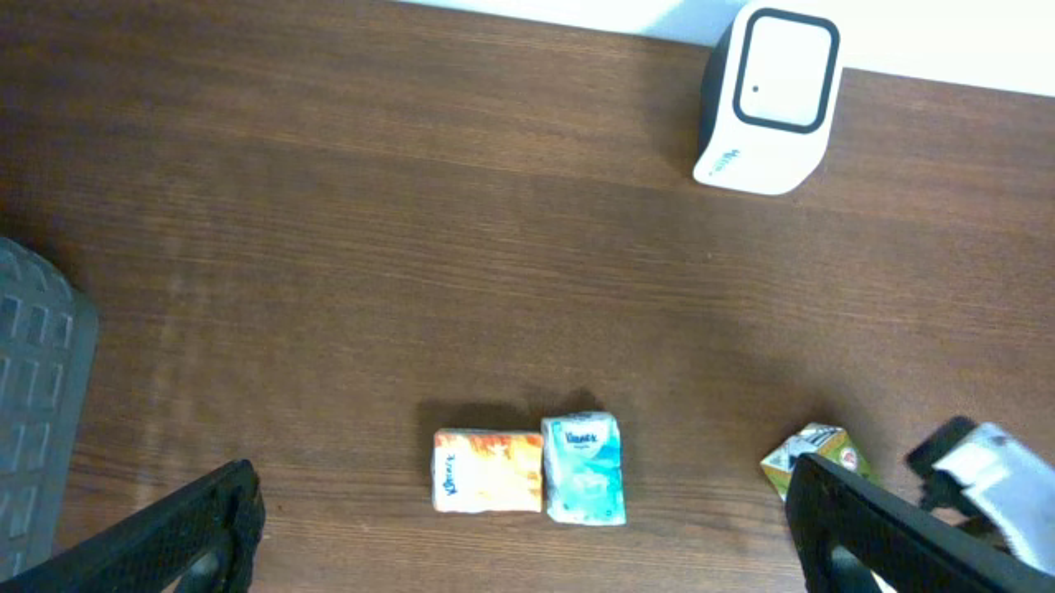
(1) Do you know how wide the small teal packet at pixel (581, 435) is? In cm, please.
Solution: 5.1 cm
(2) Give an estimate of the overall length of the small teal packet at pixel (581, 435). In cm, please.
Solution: 7.3 cm
